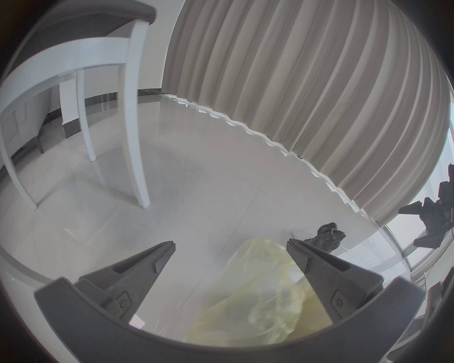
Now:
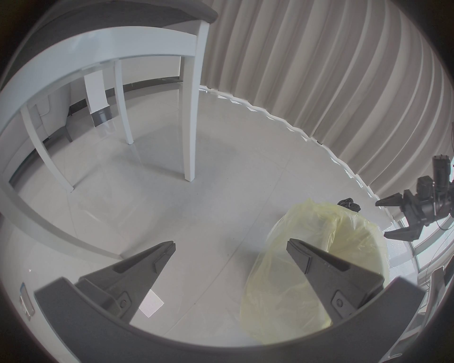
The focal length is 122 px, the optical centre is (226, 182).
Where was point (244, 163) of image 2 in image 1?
[211, 184]
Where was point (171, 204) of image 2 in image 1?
[122, 233]
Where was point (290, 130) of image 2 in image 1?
[269, 145]
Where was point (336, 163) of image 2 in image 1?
[317, 177]
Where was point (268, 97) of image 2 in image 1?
[248, 110]
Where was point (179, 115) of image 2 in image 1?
[150, 129]
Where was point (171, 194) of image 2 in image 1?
[123, 222]
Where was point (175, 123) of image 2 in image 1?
[143, 137]
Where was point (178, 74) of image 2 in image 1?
[159, 86]
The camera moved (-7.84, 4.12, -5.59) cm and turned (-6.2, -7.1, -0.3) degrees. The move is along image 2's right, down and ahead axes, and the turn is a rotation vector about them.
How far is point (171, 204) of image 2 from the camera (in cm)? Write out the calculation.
Same point in image 1: (122, 233)
Lens distortion: too large to triangulate
Depth ≈ 35.4 cm
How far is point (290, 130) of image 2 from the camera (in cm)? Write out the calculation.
Same point in image 1: (269, 145)
Lens distortion: too large to triangulate
Depth ≈ 100.2 cm
